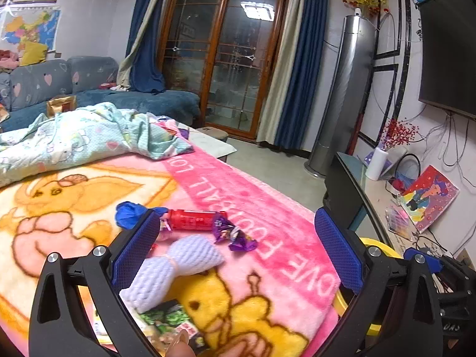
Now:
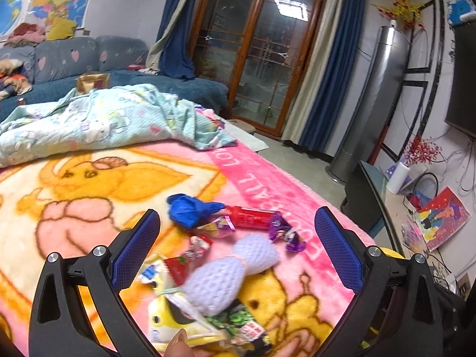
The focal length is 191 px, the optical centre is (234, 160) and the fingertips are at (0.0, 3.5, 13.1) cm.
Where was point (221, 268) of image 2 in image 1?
[146, 267]
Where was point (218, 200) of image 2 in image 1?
[166, 205]
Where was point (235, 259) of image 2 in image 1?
[163, 258]
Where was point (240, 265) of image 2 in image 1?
[168, 264]
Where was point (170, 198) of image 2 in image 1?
[118, 206]
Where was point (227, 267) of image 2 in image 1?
[153, 266]
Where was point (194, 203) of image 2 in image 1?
[134, 209]
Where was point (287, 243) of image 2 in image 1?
[230, 242]
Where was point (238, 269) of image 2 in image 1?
[165, 268]
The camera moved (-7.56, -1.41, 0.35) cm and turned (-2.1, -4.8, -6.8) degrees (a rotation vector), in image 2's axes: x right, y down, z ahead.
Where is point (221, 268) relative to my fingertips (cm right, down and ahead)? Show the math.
Match in image 1: (146, 267)
Lens distortion: too large to triangulate
Depth ≈ 16.9 cm
Right of the camera ≈ -1.4 cm
Down from the camera ≈ 10.9 cm
Offset = (right, down, depth) - fingertips = (-1.4, 10.9, 16.9) - (0.0, 3.5, 13.1) = (-1.4, 7.4, 3.8) cm
Would closing now pinch that exact spot? no
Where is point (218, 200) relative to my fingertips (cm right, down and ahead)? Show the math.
Match in image 1: (166, 205)
Lens distortion: too large to triangulate
Depth ≈ 33.8 cm
Right of the camera = (x - centre x) · depth / focal length = (218 - 234) · 33.8 / 191 = -2.8 cm
Down from the camera = (y - centre y) · depth / focal length = (200 - 160) · 33.8 / 191 = 7.1 cm
Offset = (right, down, depth) - fingertips = (-2.8, 7.1, 33.8) - (0.0, 3.5, 13.1) = (-2.8, 3.6, 20.7) cm
Would closing now pinch that exact spot? no
